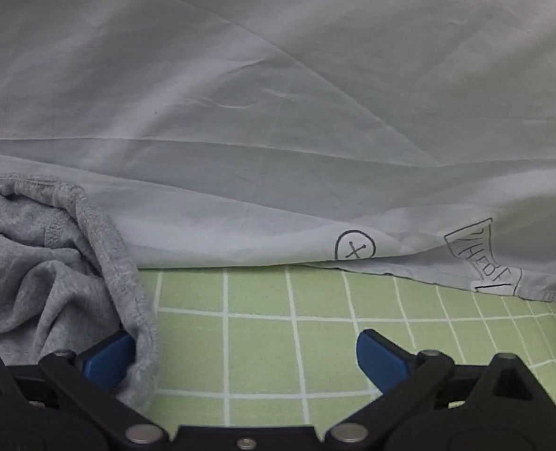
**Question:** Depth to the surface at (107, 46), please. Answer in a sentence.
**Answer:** The depth of the surface at (107, 46) is 6.0 inches.

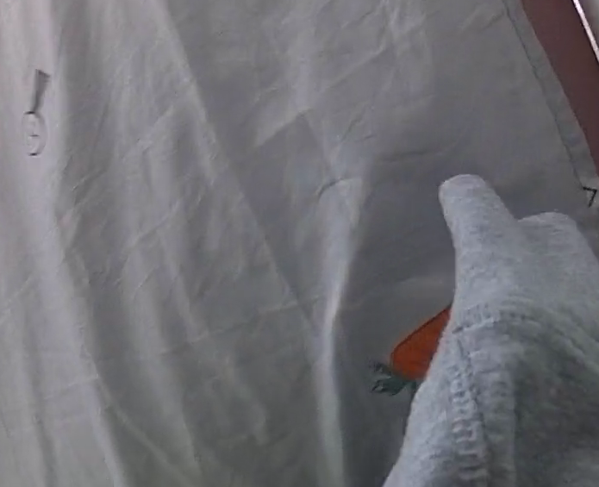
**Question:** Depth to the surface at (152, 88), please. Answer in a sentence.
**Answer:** The depth of the surface at (152, 88) is 11.7 inches.

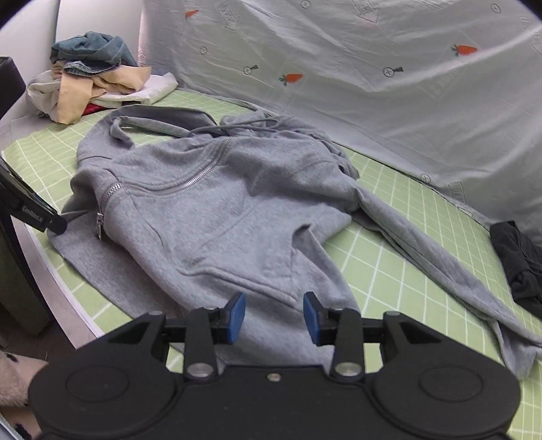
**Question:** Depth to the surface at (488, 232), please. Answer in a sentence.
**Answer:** The depth of the surface at (488, 232) is 19.3 inches.

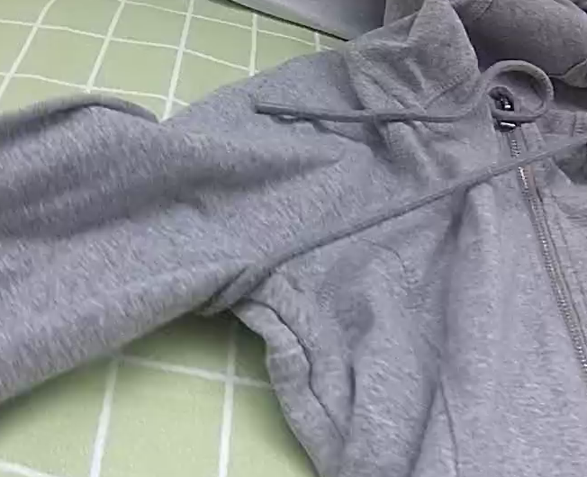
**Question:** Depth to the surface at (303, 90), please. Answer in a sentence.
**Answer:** The depth of the surface at (303, 90) is 13.0 inches.

